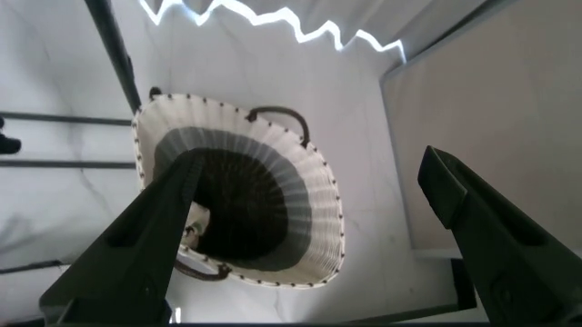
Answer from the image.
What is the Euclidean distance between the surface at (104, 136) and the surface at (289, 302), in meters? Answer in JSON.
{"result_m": 0.828}

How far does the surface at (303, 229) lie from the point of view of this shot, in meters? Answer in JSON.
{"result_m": 0.808}

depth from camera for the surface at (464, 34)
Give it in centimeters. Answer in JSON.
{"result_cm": 106.9}

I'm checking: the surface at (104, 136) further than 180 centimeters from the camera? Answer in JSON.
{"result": false}

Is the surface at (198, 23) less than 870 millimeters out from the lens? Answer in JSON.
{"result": false}

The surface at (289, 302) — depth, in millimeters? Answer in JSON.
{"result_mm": 1029}

